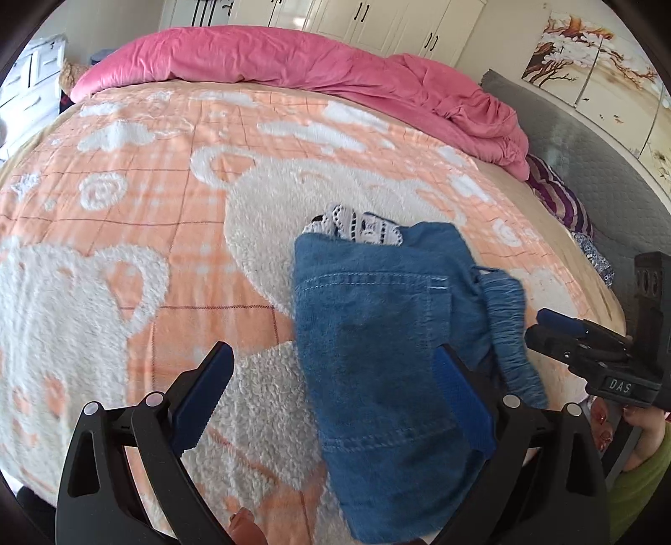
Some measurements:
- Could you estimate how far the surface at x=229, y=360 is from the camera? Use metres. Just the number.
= 0.101
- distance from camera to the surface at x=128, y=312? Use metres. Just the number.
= 0.124
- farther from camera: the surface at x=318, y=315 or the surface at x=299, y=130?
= surface at x=299, y=130
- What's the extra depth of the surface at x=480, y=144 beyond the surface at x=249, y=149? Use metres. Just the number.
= 0.443
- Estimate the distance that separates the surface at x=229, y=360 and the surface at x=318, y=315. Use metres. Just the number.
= 0.057
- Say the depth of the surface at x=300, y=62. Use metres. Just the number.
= 0.553
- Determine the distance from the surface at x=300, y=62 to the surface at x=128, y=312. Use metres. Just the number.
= 0.775
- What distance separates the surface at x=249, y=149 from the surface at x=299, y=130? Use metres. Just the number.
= 0.121
